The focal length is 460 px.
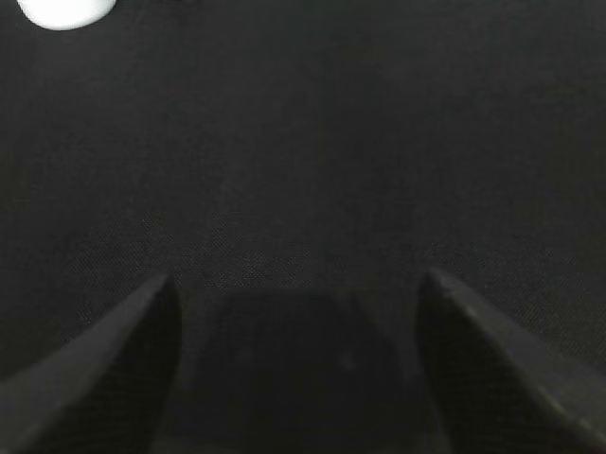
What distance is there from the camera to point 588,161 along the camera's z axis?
334 millimetres

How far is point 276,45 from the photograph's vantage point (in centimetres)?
40.6

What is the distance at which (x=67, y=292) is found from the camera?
0.290 m

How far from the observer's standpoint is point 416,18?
1.376 feet

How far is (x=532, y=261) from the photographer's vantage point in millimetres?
296

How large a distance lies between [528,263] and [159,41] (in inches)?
13.62

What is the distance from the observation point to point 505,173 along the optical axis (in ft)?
1.086

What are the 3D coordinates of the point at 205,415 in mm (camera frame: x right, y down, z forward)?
(-54, 112, 255)

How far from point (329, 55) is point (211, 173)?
0.151m

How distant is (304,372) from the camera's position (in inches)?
10.41

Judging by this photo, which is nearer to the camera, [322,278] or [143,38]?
[322,278]

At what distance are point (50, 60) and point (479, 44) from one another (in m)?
0.367

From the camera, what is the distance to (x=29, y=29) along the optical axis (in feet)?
1.390

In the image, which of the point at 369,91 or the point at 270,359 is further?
the point at 369,91

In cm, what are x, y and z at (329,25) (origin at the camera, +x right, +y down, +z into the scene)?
(2.2, -16.6, 41.8)

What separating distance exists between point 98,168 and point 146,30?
6.04 inches

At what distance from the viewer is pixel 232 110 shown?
0.368 m

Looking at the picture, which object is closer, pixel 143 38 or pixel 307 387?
pixel 307 387

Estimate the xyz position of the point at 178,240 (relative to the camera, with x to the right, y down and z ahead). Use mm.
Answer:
(-84, 21, 309)

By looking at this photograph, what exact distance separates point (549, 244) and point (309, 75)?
22.1cm

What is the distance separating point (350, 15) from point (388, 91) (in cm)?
9.8
